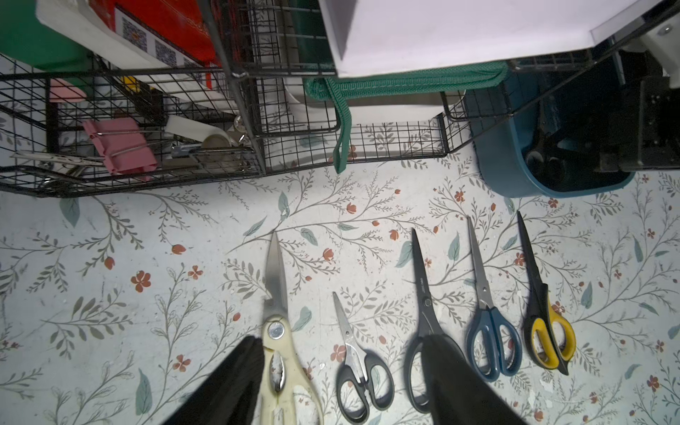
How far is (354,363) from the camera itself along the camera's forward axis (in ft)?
0.799

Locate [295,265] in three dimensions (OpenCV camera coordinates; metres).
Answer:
(-0.046, 0.051, 0.245)

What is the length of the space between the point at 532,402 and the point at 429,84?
0.349 m

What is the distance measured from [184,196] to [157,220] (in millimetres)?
32

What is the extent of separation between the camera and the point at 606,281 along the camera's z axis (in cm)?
31.7

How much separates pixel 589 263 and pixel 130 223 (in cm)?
53.8

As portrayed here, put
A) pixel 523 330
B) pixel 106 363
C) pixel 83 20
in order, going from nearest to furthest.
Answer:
pixel 83 20 < pixel 106 363 < pixel 523 330

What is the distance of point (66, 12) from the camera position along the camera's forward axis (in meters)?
0.125

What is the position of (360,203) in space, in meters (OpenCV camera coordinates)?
(0.023, -0.009, 0.267)

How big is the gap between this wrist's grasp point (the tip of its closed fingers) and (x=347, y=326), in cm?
16.4

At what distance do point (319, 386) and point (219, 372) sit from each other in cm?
19.9

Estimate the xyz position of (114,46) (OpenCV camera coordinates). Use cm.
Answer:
(-13.9, -9.6, 14.7)

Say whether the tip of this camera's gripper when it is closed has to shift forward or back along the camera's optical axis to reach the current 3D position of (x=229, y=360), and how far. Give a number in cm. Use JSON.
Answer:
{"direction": "back", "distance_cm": 1.7}

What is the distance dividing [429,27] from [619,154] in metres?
0.238

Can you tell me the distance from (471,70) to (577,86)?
0.792 feet

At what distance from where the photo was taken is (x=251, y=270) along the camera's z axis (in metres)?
0.237

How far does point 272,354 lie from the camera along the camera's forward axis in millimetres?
222

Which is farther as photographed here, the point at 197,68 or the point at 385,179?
the point at 385,179

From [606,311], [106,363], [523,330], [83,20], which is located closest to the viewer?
[83,20]

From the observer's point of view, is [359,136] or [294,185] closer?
[294,185]

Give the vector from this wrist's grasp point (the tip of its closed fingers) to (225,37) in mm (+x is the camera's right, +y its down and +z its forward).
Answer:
(-47, -118, 3)

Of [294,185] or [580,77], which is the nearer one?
[294,185]

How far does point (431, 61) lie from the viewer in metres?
0.125

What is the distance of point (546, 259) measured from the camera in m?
0.304

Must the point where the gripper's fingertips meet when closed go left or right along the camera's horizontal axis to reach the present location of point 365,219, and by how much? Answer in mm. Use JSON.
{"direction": "right", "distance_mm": 29}

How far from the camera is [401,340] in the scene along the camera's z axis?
0.840ft

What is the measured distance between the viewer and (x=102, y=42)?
0.472ft
